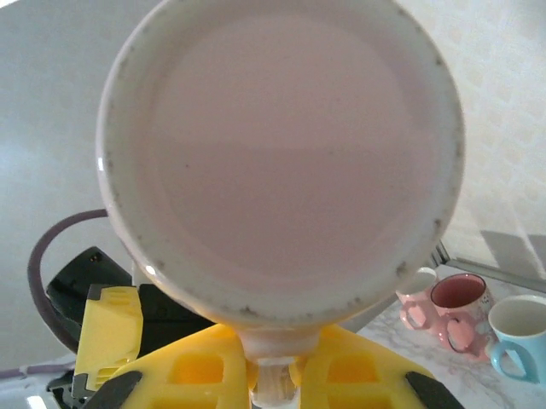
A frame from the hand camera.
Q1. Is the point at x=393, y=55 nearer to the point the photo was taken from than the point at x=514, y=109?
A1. yes

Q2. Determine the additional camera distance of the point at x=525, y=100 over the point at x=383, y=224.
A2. 41.2 cm

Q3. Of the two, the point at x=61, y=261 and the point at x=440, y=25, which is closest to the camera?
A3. the point at x=440, y=25

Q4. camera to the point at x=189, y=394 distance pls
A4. 5.8 cm

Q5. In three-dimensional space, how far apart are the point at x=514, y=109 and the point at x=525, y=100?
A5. 2.3 cm

